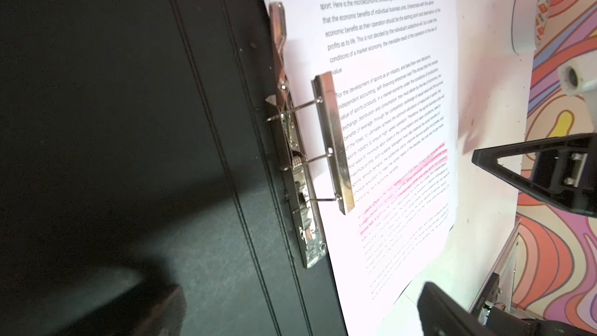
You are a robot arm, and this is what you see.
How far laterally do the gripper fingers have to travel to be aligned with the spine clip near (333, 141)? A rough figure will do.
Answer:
20 millimeters right
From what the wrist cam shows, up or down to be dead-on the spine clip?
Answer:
up
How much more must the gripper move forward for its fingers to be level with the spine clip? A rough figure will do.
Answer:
49 millimeters
